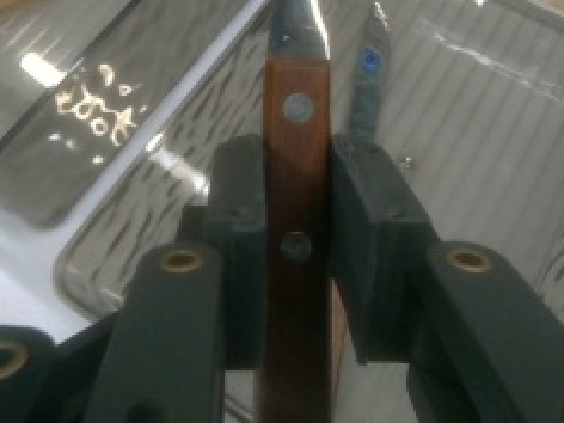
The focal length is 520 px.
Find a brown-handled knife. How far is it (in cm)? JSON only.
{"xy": [295, 376], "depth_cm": 8.3}
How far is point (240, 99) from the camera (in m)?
0.224
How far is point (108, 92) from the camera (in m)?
0.216
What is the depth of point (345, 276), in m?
0.080
